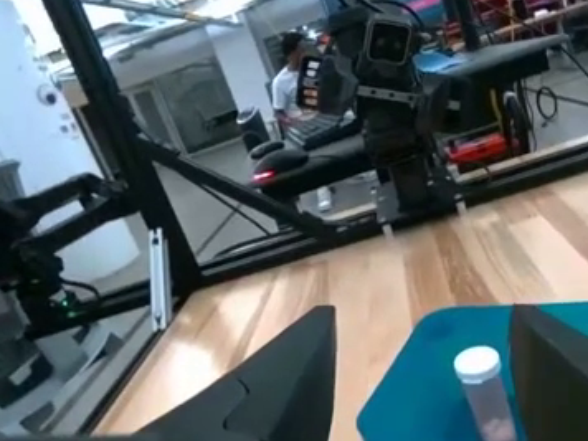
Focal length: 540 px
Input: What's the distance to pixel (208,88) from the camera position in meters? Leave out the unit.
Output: 4.941
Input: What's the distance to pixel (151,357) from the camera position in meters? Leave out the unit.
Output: 0.617
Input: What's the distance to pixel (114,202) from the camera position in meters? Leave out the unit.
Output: 0.821
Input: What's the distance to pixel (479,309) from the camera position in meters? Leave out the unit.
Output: 0.351
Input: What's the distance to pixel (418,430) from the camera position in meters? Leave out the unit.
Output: 0.331
